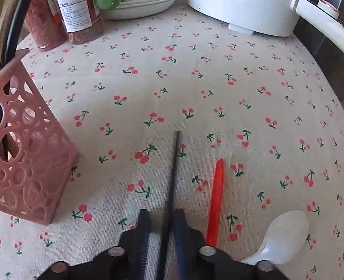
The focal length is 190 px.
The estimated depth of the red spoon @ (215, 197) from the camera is 5 inches.
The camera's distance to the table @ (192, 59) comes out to 8 inches.
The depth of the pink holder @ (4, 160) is 3 inches.
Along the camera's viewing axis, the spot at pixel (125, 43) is 9 inches out.
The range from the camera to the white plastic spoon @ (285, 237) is 4 inches.
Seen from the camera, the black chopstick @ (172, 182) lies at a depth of 5 inches.
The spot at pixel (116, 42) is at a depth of 9 inches.
